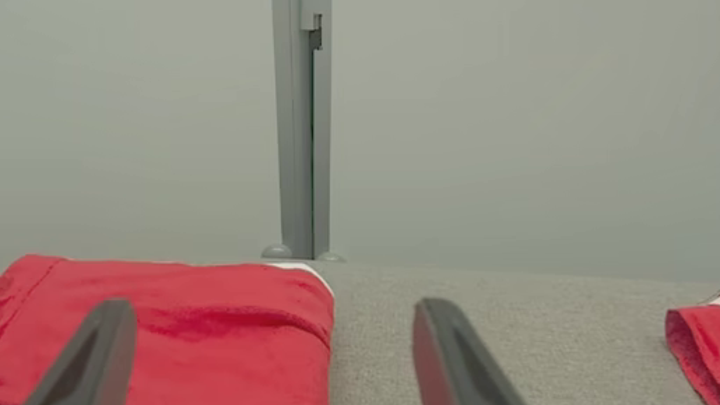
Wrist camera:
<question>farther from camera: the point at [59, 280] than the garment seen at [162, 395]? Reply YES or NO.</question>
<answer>YES</answer>
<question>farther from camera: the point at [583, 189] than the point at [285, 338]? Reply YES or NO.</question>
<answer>YES</answer>
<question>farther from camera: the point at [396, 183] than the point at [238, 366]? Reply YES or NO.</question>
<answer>YES</answer>
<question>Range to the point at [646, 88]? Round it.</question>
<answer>Roughly 73 centimetres.</answer>
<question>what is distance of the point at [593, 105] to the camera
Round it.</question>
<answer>Its depth is about 74 centimetres.</answer>
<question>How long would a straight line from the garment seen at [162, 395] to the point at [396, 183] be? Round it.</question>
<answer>Straight line: 57 centimetres.</answer>
